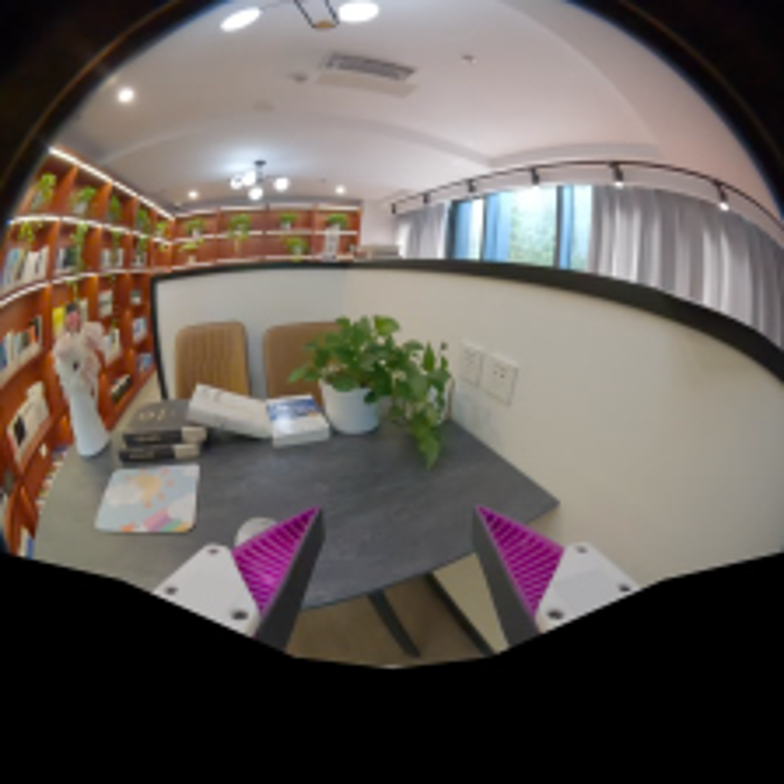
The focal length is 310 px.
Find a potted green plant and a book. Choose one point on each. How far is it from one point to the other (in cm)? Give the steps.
Potted green plant: at (358, 365), depth ≈ 62.2 cm
Book: at (292, 421), depth ≈ 72.1 cm
Offset across the image ≈ 21.7 cm
Depth offset = 72.1 − 62.2 = 9.9 cm
Distance = √(offset across the image² + depth offset²) = √(21.7² + 9.9²) = 23.9 cm
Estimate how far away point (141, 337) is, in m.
2.839
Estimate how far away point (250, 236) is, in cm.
383.9
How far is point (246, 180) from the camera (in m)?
2.004
